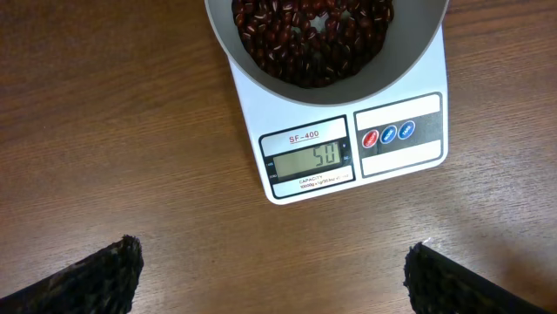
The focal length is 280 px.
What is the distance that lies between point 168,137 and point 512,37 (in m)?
0.290

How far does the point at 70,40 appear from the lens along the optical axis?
0.695ft

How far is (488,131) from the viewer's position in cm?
24.2

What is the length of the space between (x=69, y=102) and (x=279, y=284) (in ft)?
0.785

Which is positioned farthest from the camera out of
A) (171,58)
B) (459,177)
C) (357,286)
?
(357,286)

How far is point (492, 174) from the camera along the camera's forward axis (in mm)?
252

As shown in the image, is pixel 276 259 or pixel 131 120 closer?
pixel 131 120

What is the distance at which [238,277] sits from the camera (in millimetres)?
265

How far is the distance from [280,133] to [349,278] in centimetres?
16.0

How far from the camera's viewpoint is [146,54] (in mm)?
216

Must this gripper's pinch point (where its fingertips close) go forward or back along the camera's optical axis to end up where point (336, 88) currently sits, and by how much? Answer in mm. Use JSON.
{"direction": "forward", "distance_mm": 95}

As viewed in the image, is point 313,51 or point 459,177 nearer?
point 313,51

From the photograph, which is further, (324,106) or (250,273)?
(250,273)

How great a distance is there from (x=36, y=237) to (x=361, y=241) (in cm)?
29.0

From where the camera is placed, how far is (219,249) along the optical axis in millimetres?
257

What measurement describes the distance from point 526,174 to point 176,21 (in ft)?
1.072

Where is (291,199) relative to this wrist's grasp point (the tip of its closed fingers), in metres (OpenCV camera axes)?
(0.011, 0.000, 0.137)

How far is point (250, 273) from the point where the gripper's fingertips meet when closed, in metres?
0.187

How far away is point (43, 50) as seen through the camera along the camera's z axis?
212 millimetres

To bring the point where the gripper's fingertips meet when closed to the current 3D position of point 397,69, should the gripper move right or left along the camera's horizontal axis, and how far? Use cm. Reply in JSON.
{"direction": "right", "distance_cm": 6.7}

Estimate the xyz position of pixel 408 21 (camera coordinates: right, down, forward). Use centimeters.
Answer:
(7.4, -7.8, 16.1)

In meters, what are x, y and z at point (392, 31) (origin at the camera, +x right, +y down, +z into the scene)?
(0.071, -0.079, 0.177)

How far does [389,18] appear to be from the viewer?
0.176 m

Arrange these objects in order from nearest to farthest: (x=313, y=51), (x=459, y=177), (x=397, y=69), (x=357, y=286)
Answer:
(x=397, y=69) < (x=313, y=51) < (x=459, y=177) < (x=357, y=286)

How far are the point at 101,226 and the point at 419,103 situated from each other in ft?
0.929

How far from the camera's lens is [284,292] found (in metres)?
0.271

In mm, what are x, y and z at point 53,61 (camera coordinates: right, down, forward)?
(-173, -73, 214)
